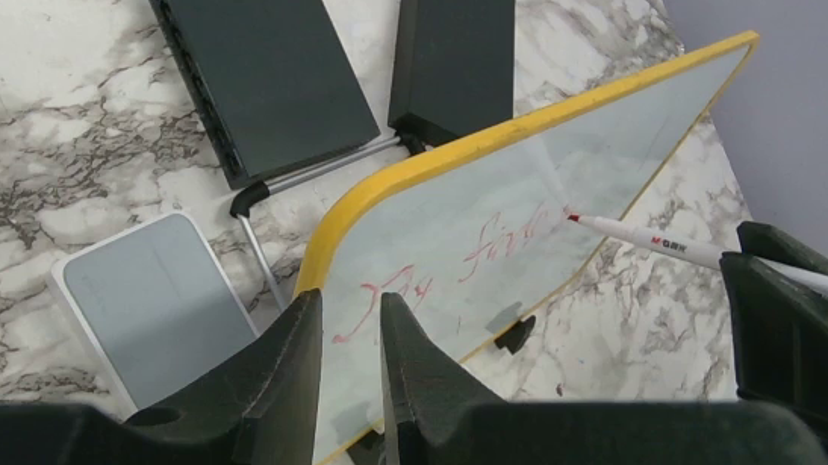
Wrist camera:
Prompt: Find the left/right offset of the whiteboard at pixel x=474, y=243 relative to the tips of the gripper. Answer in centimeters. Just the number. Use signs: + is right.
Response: 4.3

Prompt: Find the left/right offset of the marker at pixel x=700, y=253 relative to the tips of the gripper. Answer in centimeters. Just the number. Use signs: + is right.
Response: 14.1

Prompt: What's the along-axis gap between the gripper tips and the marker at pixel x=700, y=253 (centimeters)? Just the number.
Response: 6.9

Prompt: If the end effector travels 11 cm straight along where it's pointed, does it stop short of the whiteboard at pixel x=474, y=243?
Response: no

